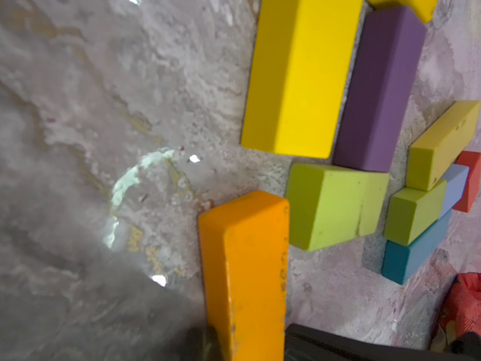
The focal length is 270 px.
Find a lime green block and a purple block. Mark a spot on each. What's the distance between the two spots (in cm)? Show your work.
Lime green block: pixel (331, 205), depth: about 10.2 cm
Purple block: pixel (380, 90), depth: about 10.8 cm
Offset across the image: about 4.9 cm
Depth offset = 10.8 - 10.2 = 0.6 cm
Total distance = sqrt(offset across the image^2 + depth offset^2) = sqrt(4.9^2 + 0.6^2) = 4.9 cm
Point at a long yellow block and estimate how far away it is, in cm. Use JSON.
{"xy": [298, 57], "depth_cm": 7.3}
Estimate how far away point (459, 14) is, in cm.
17.6
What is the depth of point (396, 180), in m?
0.178
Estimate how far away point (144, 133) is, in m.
0.068
